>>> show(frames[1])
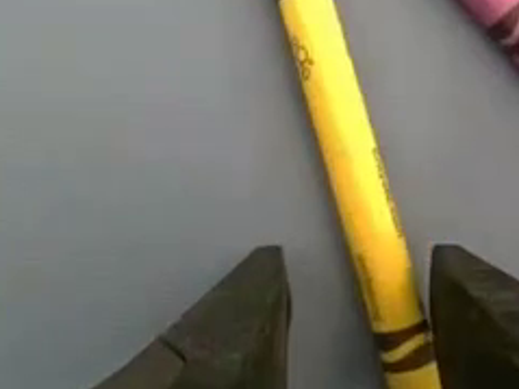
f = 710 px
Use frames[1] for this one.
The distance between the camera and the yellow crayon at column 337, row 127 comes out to 108mm.
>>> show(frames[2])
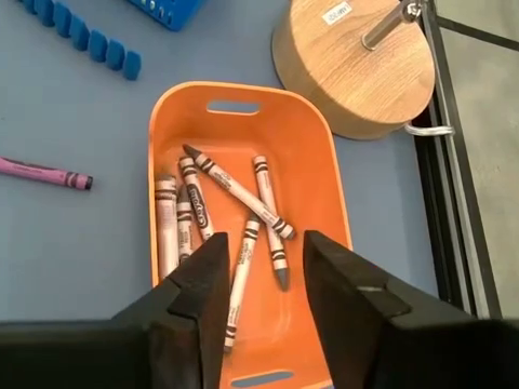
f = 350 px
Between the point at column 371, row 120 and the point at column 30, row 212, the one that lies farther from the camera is the point at column 371, row 120.
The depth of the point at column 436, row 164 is 315mm.
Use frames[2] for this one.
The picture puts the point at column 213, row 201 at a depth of 230mm.
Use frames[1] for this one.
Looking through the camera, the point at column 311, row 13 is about 108mm away.
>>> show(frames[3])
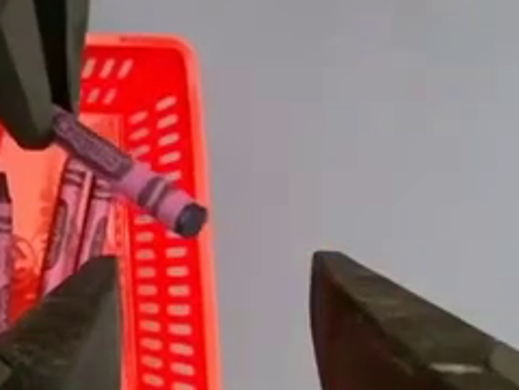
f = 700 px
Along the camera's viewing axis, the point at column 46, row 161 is 277mm out.
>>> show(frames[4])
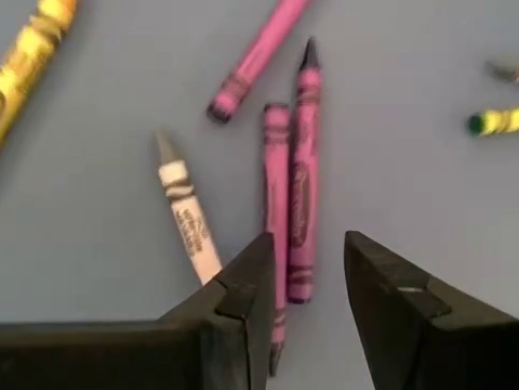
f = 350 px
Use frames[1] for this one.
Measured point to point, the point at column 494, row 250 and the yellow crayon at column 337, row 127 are 35mm apart.
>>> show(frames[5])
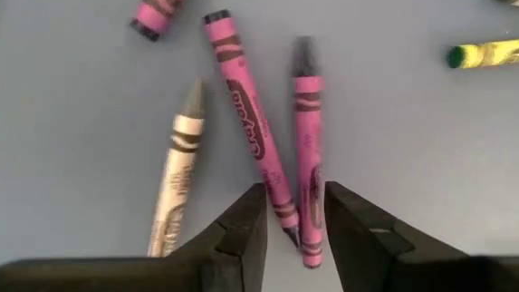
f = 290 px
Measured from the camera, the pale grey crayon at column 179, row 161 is 98mm away.
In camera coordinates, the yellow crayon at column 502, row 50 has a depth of 106mm.
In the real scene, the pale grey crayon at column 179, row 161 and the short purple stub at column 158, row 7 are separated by 46mm, point to point.
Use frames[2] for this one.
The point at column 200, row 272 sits 75mm from the camera.
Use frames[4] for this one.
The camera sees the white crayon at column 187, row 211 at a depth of 112mm.
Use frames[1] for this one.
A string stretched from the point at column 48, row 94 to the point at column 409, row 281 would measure 61mm.
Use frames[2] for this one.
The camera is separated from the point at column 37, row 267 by 181mm.
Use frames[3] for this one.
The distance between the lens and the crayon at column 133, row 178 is 157mm.
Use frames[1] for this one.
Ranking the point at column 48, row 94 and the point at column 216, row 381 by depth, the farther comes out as the point at column 48, row 94.
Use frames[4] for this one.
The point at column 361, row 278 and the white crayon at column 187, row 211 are 56mm apart.
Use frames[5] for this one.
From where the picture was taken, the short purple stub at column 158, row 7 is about 83mm away.
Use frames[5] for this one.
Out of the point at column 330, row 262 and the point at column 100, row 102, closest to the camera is the point at column 100, row 102.
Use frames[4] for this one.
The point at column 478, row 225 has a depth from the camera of 138mm.
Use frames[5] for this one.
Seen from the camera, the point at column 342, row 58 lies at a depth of 104mm.
